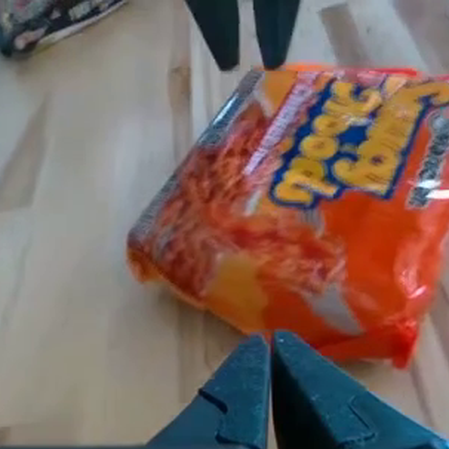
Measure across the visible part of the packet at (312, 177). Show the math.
Actual span ~ 10.7 cm
Edges: (202, 135), (448, 229)
Span in pixels = sqrt((448 - 202)**2 + (229 - 135)**2) = 263 px
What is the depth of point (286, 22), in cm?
16.5
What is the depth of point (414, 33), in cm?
27.9
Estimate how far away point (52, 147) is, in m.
0.297
